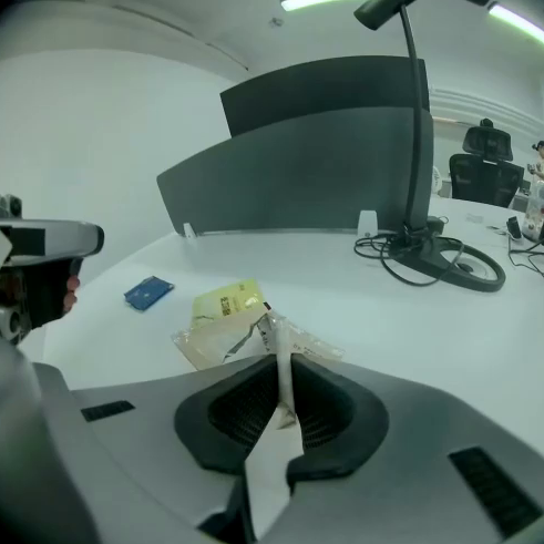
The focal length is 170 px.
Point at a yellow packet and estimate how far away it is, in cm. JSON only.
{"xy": [226, 301], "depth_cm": 21.7}
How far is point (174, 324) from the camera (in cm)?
20.4
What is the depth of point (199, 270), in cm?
32.8
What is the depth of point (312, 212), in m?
0.365
